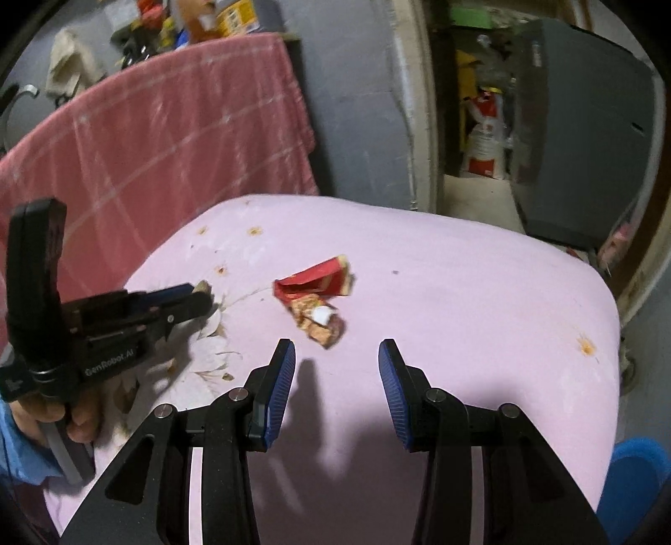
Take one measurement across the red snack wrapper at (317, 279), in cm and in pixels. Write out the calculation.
Physical span ≈ 4.9 cm
Opposite edges: (273, 288), (350, 273)
Apparent span = √((350 - 273)² + (288 - 273)²) = 78 px
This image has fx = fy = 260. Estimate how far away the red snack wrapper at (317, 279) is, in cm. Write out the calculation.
Distance = focal length · physical span / apparent span = 260 · 4.9 / 78 = 16.3 cm
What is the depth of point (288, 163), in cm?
46.7
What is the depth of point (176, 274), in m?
0.214
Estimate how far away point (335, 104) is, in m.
0.475
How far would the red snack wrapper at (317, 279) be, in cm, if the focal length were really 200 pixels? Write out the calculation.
Distance = focal length · physical span / apparent span = 200 · 4.9 / 78 = 12.6 cm
